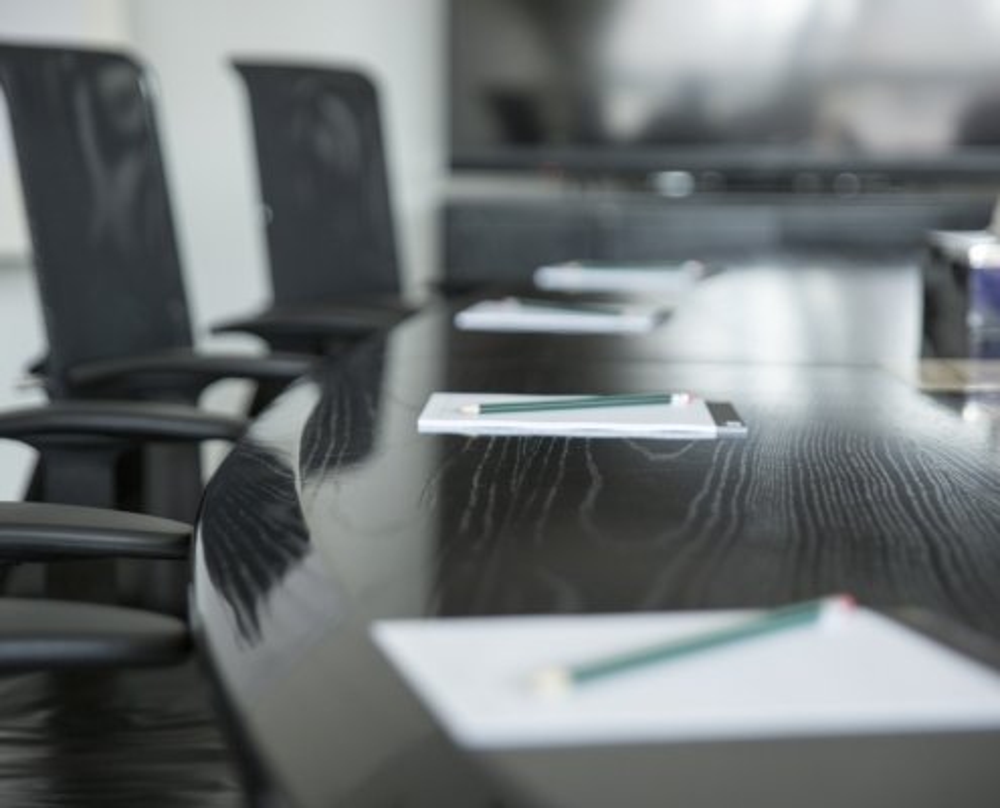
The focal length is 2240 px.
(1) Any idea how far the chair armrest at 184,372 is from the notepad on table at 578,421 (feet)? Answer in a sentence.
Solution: Between the chair armrest at 184,372 and the notepad on table at 578,421, the distance is 2.3 feet.
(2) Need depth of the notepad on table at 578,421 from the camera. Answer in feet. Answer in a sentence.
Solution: The notepad on table at 578,421 sits 6.1 feet from the camera.
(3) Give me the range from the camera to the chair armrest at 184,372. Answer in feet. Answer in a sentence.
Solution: Along the camera's viewing axis, the chair armrest at 184,372 is 8.0 feet out.
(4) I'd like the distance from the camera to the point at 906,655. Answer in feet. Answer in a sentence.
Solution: The distance from the camera to the point at 906,655 is 4.5 feet.
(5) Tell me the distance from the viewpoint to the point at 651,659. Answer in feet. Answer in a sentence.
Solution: The camera sees the point at 651,659 at a depth of 4.4 feet.
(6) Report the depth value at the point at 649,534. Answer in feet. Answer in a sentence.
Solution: The distance from the camera to the point at 649,534 comes out to 5.2 feet.
